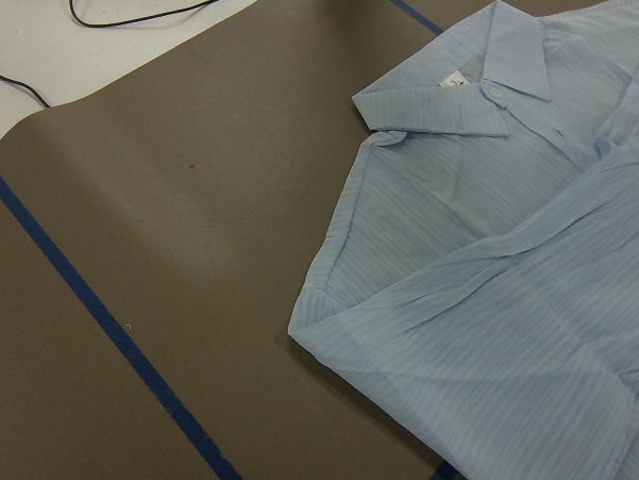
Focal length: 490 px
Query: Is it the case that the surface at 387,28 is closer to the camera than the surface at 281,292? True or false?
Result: False
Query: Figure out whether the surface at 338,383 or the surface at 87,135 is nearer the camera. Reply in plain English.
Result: The surface at 338,383, by the look of it.
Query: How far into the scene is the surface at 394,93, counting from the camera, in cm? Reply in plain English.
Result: Roughly 43.9 centimeters from the viewpoint.
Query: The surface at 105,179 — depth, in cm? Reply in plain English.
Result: Estimated at 38.4 centimeters.
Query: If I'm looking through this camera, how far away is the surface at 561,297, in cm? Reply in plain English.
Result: About 35.8 centimeters from the camera.
